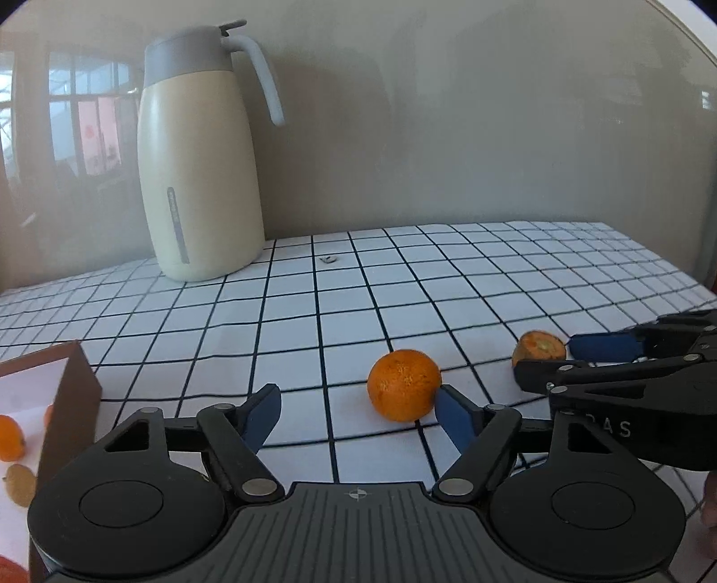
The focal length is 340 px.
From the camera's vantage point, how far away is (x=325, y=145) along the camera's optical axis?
0.392 meters

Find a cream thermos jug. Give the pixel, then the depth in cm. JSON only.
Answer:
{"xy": [200, 180], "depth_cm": 28.1}

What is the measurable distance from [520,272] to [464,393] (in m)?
0.193

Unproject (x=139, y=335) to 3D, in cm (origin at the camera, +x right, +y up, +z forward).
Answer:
(-19.6, -2.2, 25.3)

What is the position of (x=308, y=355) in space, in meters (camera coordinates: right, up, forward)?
(-0.035, -0.031, 0.230)

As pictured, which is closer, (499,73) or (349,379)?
(349,379)

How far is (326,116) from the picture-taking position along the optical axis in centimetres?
37.4

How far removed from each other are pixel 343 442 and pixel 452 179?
0.399 metres

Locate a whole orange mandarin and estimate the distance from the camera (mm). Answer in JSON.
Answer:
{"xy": [404, 385], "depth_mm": 163}

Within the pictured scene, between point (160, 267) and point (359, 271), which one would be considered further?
point (160, 267)

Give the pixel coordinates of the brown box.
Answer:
(67,395)

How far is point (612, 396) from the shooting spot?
0.306 ft

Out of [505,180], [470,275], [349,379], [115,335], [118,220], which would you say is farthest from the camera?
[505,180]

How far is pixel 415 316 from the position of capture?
265 millimetres

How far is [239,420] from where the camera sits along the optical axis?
0.099m

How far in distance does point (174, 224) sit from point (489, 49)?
1.535 ft

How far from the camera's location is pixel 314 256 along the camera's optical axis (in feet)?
1.216

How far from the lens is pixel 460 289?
0.299m

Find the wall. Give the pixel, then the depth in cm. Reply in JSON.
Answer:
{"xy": [448, 135], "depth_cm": 40.5}

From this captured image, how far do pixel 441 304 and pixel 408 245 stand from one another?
0.438ft

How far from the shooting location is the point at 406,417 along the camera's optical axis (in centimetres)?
16.5
